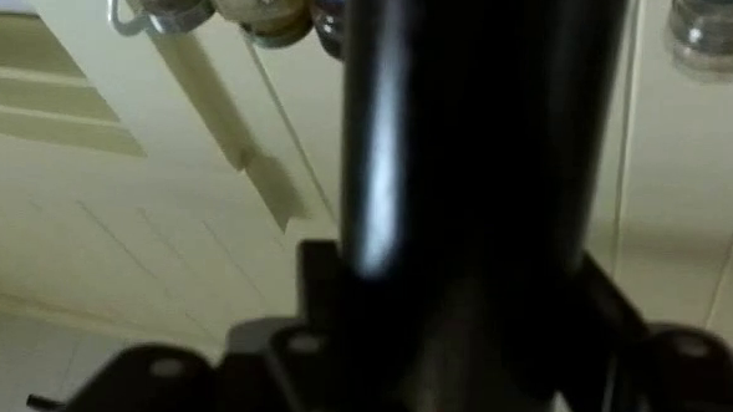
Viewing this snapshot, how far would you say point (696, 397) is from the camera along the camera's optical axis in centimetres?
11.4

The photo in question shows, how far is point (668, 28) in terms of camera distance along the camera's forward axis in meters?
0.446

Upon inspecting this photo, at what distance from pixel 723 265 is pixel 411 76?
69.8cm

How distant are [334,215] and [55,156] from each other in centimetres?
27.4

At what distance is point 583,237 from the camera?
14.5 cm

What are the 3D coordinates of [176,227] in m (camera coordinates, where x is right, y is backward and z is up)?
(-0.210, -0.987, -0.023)

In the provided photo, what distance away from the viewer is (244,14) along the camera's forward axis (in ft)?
1.499

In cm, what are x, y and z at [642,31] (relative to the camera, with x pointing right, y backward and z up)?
(15.1, -52.1, 9.6)

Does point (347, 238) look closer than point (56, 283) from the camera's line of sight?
Yes

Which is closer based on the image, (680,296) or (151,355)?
(151,355)

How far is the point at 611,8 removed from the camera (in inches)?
4.87

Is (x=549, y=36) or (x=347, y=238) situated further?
(x=347, y=238)

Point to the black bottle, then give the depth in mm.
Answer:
[483, 66], 120 mm

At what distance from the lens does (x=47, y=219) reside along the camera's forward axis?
108.5 centimetres

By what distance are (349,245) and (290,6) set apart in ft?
1.084

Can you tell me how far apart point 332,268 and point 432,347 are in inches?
0.85

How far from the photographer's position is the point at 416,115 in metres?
0.125

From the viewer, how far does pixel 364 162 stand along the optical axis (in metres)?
0.134
